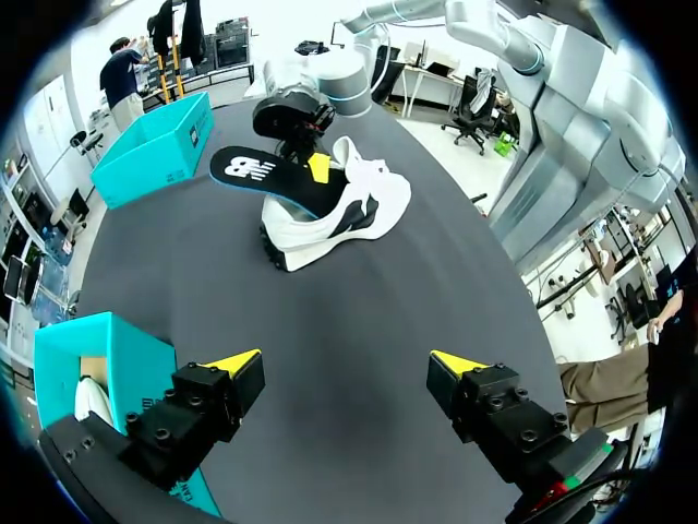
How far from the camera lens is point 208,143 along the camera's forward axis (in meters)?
0.527

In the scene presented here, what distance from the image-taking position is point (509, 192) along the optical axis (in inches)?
25.42

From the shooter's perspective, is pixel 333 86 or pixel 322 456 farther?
pixel 333 86

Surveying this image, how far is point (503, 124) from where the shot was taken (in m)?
2.280

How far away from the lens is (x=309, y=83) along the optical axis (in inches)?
12.23

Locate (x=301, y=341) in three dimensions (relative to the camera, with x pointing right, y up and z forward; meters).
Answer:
(-0.061, -0.098, 0.293)

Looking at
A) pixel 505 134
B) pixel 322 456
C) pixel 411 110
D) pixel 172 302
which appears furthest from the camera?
pixel 411 110

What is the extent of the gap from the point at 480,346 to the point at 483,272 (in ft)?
0.492

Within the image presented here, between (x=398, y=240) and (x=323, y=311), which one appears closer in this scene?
(x=323, y=311)

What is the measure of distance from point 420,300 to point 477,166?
2.552 m

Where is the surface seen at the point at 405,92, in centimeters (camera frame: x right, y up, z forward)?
(84.9, 256.1, 257.4)

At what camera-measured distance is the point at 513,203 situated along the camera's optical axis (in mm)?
605

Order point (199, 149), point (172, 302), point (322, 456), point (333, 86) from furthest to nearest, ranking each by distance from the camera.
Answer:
point (199, 149)
point (333, 86)
point (172, 302)
point (322, 456)

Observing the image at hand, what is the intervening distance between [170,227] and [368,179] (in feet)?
1.277

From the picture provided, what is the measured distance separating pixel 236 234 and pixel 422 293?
1.082 feet

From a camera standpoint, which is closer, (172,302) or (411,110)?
(172,302)

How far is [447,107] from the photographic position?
10.465 feet

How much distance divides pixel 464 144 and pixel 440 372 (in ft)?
10.506

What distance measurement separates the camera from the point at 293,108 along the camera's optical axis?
269 mm

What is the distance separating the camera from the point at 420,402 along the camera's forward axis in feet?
0.868

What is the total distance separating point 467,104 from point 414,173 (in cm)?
257.4

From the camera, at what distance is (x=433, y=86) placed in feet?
9.104

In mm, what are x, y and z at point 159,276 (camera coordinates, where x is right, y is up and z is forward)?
(-325, -16, 303)
